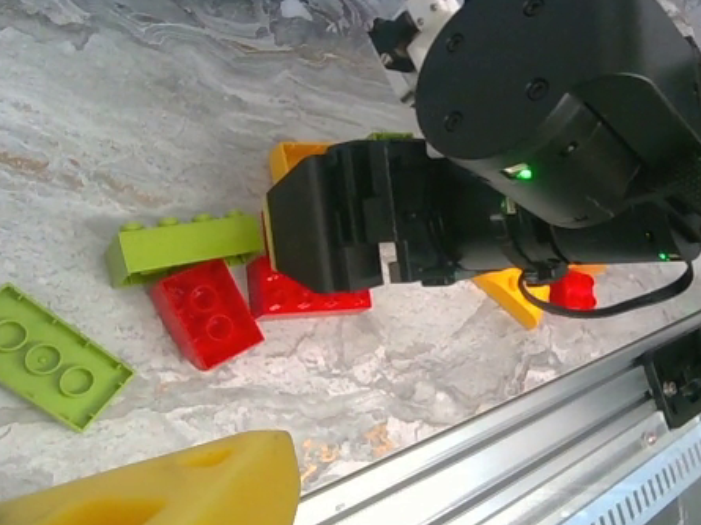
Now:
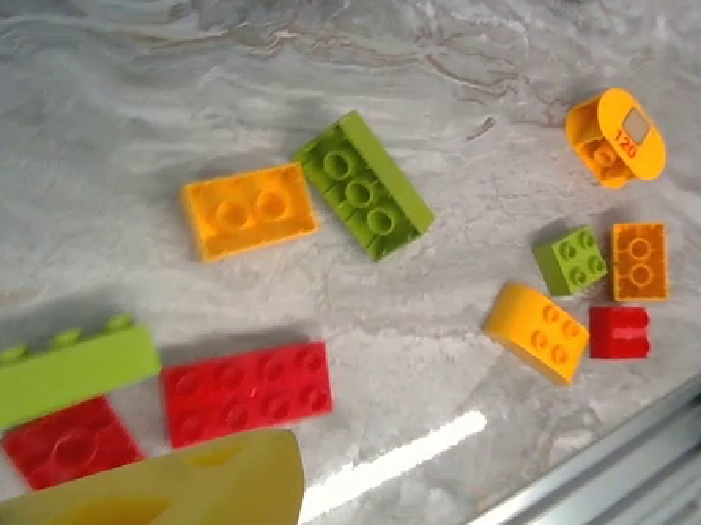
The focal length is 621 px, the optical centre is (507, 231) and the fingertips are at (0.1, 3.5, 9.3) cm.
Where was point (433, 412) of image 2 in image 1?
[437, 333]
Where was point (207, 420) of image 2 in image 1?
[288, 297]
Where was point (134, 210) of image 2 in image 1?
[233, 155]
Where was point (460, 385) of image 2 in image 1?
[456, 317]
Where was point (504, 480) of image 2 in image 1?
[491, 395]
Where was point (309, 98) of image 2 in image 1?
[346, 99]
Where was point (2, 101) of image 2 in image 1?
[153, 73]
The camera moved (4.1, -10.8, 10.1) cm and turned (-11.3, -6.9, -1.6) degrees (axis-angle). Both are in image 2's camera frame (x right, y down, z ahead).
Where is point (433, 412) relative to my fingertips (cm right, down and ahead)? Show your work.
Match in image 1: (437, 333)
Lens distortion: small
Corrected for the turn = (437, 333) rotated by (11.3, 6.9, 1.6) degrees = (512, 208)
Parallax in y = 208 - 412 = -204 px
Pixels from centre = 208 - 231 = -23 px
Depth = (focal length * move down - pixels from centre * move ahead) / parallax = (621 * (-10.8) - (-23) * 10.1) / (-204) = (-6706.8 - (-232.3)) / (-204) = -6474.5 / (-204) = 31.7 cm
Right of the camera = (x - centre x) * depth / focal length = (433 - 507) * 31.7 / 621 = -3.8 cm
Down from the camera = (y - centre y) * depth / focal length = (412 - 231) * 31.7 / 621 = 9.2 cm
From the fingertips = (right, down, depth) - fingertips = (-3.8, 9.2, 31.7) - (0.1, 3.5, 9.3) = (-3.9, 5.7, 22.4) cm
Would the fingertips close on that exact spot? no
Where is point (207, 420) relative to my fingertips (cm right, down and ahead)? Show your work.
Match in image 1: (288, 297)
Lens distortion: small
Corrected for the turn = (288, 297) rotated by (11.3, 6.9, 1.6) degrees = (369, 169)
Parallax in y = 169 - 420 = -251 px
Pixels from centre = 169 - 231 = -62 px
Depth = (focal length * move down - pixels from centre * move ahead) / parallax = (621 * (-10.8) - (-62) * 10.1) / (-251) = (-6706.8 - (-626.2)) / (-251) = -6080.6 / (-251) = 24.2 cm
Right of the camera = (x - centre x) * depth / focal length = (207 - 507) * 24.2 / 621 = -11.7 cm
Down from the camera = (y - centre y) * depth / focal length = (420 - 231) * 24.2 / 621 = 7.4 cm
From the fingertips = (right, down, depth) - fingertips = (-11.7, 7.4, 24.2) - (0.1, 3.5, 9.3) = (-11.8, 3.9, 14.9) cm
Would the fingertips close on that exact spot? no
